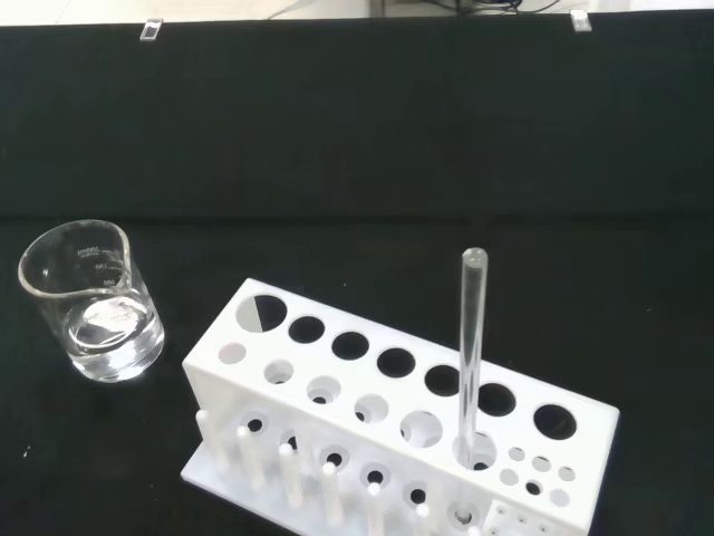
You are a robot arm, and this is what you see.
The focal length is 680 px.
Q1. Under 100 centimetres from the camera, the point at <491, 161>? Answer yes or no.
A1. yes

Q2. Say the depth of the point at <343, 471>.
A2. Looks like 42.6 centimetres.

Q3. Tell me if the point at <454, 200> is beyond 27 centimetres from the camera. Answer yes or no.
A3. yes

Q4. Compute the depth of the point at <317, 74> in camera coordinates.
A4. Approximately 73.8 centimetres.

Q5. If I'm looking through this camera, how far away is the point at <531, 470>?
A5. Close to 33.3 centimetres.

